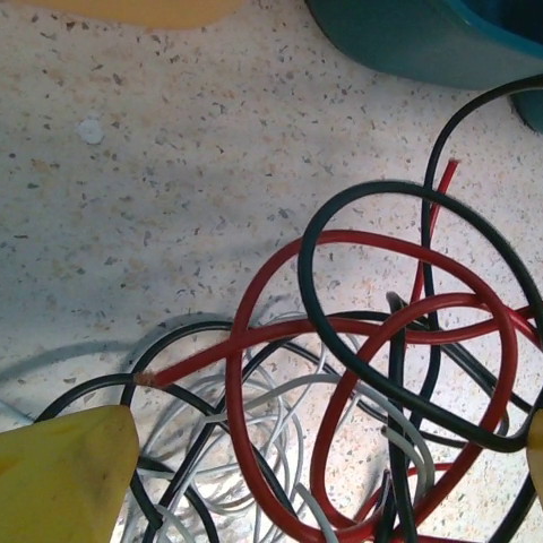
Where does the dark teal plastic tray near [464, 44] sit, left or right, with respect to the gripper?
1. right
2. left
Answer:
1
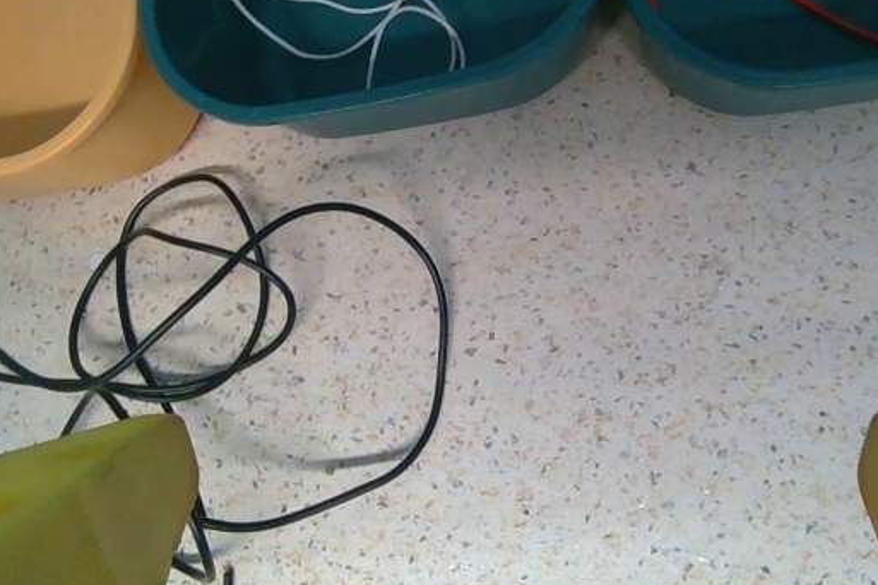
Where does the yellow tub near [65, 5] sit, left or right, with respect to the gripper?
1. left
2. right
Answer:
1
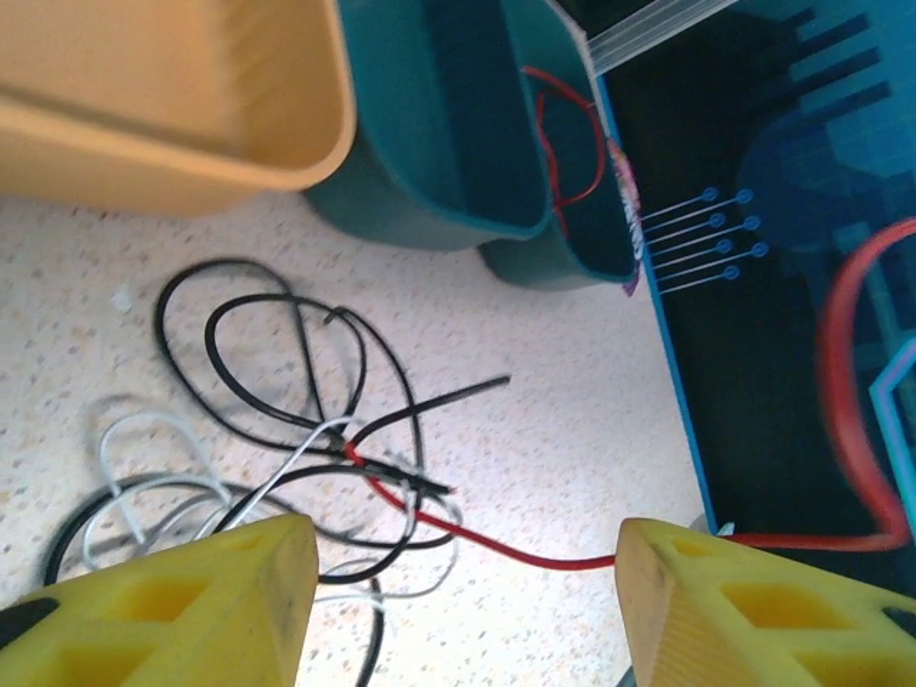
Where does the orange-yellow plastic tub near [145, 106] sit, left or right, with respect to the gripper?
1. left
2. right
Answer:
1
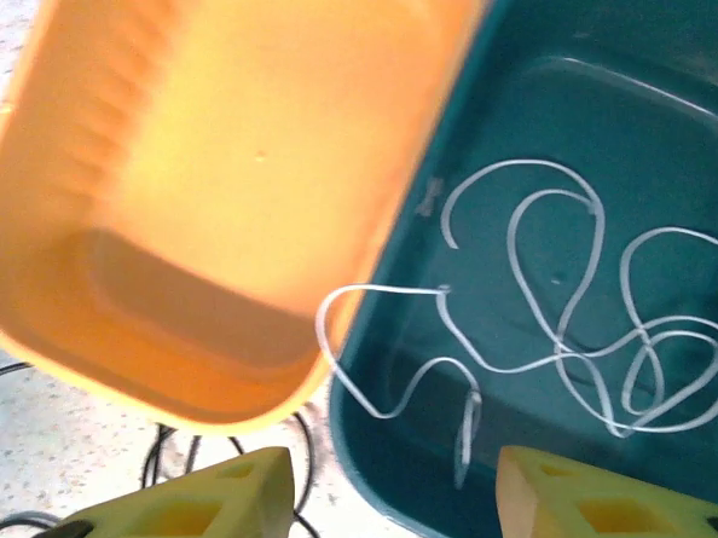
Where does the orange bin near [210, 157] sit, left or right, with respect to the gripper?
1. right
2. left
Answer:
2
